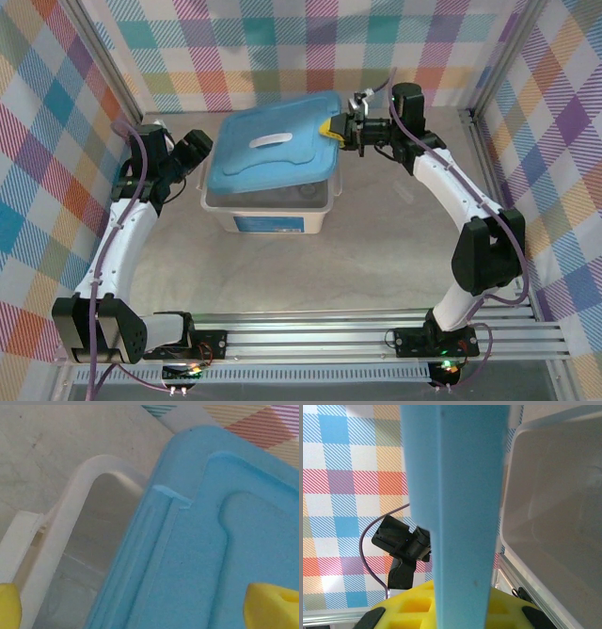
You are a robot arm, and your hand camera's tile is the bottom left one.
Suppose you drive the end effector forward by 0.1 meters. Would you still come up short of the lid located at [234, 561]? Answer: No
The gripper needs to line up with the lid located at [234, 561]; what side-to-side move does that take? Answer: Right: 0.059 meters
